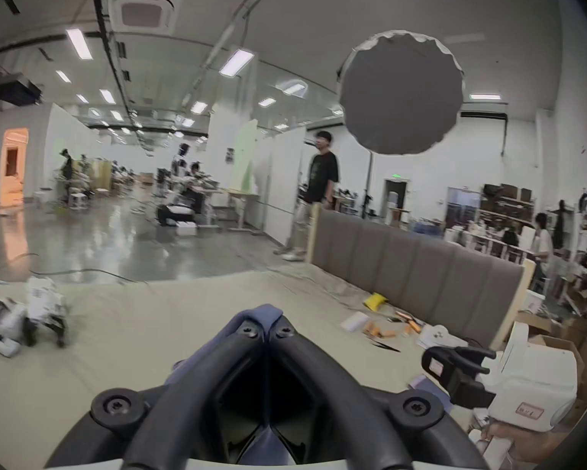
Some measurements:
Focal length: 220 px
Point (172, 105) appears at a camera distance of 5.77 metres.
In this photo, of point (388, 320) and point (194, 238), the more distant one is point (194, 238).
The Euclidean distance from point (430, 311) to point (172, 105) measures 8.39 metres.
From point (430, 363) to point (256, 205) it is 3.95 metres.
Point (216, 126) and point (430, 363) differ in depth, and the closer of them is point (430, 363).
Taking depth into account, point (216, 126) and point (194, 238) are 3.67 metres apart.
